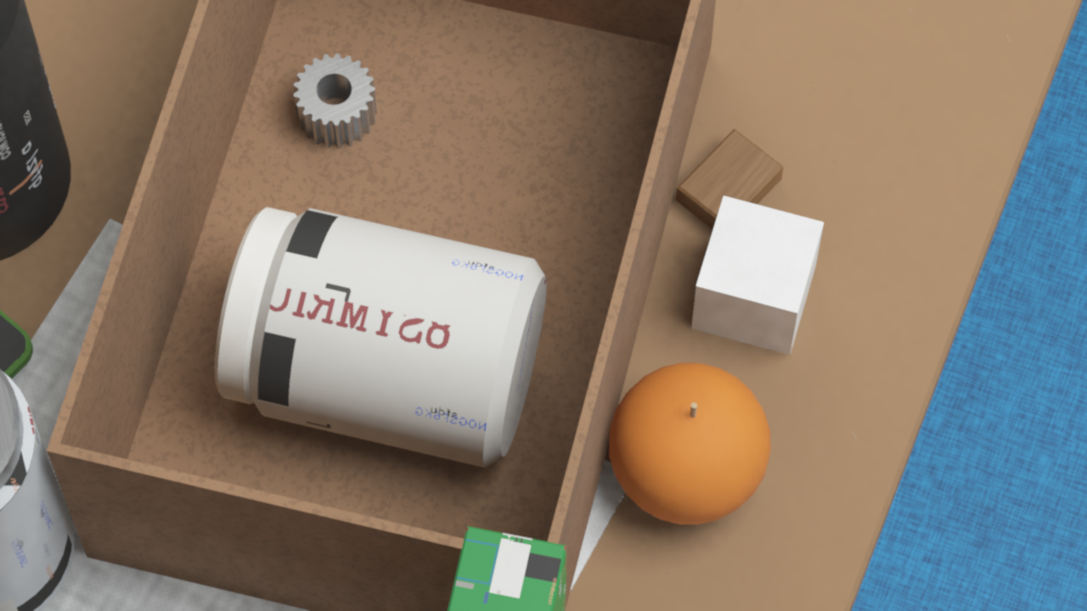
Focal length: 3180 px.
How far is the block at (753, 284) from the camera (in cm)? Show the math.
Real size ≈ 6.1 cm
Endpoints: (738, 341), (774, 209)
Size in the image = √((774 − 738)² + (341 − 209)²) = 137 px
Depth = focal length × real size ÷ size in the image = 3180 × 6.1 ÷ 137 = 141.6 cm
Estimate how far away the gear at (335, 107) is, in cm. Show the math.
Real size ≈ 3.9 cm
Endpoints: (331, 59), (339, 148)
Size in the image = √((339 − 331)² + (148 − 59)²) = 89 px
Depth = focal length × real size ÷ size in the image = 3180 × 3.9 ÷ 89 = 139.3 cm
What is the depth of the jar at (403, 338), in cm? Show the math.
Real size ≈ 13.3 cm
Endpoints: (225, 297), (532, 368)
Size in the image = √((532 − 225)² + (368 − 297)²) = 315 px
Depth = focal length × real size ÷ size in the image = 3180 × 13.3 ÷ 315 = 134.3 cm
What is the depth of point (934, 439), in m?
2.06
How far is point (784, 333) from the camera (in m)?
1.36
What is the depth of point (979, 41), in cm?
143.9
